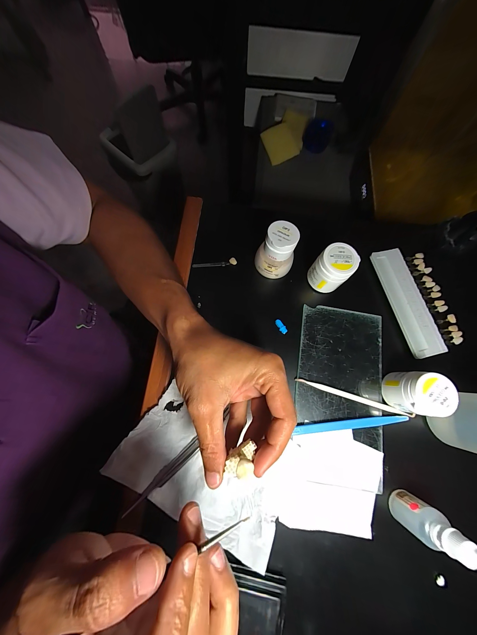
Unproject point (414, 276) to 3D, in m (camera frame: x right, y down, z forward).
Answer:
(0.244, -0.057, 0.307)

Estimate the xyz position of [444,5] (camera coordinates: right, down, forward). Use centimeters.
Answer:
(36.2, -55.0, 38.9)

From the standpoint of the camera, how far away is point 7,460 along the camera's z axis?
177 mm

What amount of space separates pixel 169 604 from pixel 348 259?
29.3 centimetres

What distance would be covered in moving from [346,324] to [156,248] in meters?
0.253

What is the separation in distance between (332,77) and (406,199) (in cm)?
53.9

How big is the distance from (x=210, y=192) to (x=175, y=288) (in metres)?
1.655

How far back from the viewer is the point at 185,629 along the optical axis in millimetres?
98

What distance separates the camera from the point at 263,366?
0.178 metres

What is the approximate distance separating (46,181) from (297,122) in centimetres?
67.9

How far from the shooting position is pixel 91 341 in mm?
278

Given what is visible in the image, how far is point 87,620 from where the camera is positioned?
95 millimetres

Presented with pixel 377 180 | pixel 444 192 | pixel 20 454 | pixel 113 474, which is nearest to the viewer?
pixel 20 454

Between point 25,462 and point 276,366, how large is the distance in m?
0.229

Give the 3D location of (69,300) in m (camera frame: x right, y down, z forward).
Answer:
(-0.175, -0.018, 0.229)

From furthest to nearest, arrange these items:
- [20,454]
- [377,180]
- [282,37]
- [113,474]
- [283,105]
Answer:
[283,105], [282,37], [377,180], [113,474], [20,454]

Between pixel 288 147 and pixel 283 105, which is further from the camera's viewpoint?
pixel 283 105

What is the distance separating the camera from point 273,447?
0.163m

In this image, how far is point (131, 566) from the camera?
107 millimetres

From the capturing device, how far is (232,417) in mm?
205

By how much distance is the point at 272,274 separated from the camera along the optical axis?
289 millimetres

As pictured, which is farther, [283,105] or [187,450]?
[283,105]
